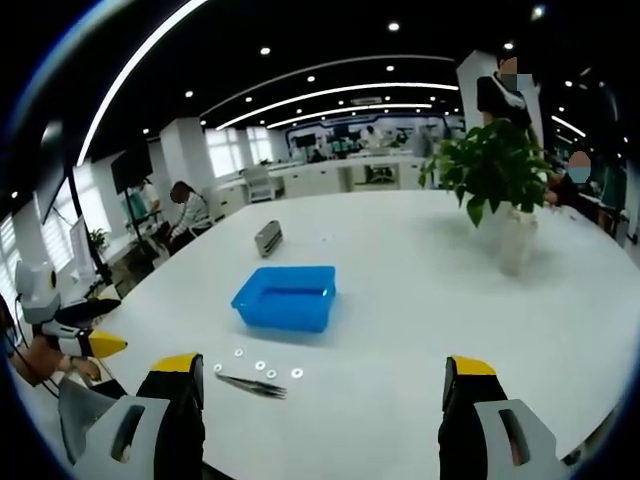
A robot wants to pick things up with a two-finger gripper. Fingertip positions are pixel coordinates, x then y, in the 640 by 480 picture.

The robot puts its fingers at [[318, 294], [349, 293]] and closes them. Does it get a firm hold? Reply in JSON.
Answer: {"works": true}

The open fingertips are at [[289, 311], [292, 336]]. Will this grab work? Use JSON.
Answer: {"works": true}

